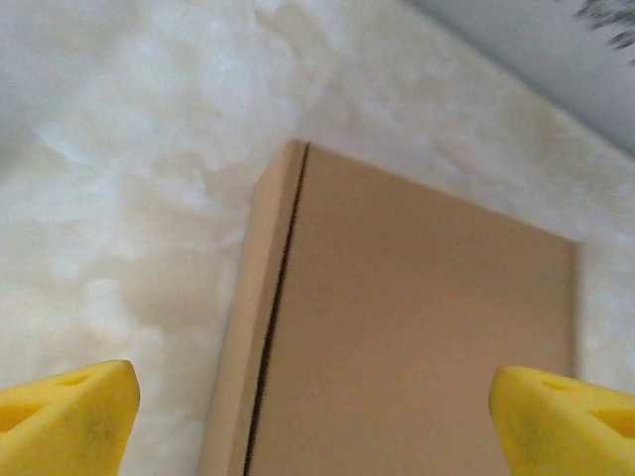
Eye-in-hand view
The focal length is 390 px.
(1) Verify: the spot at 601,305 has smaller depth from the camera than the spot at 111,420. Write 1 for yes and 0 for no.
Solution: 0
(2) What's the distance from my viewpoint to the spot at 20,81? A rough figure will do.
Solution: 15 centimeters.
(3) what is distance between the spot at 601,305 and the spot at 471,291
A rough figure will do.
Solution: 18 centimeters.
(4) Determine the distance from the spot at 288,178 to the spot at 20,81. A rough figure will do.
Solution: 11 centimeters.
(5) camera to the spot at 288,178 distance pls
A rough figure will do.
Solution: 13 centimeters.
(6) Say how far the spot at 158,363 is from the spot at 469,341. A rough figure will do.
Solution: 12 centimeters.
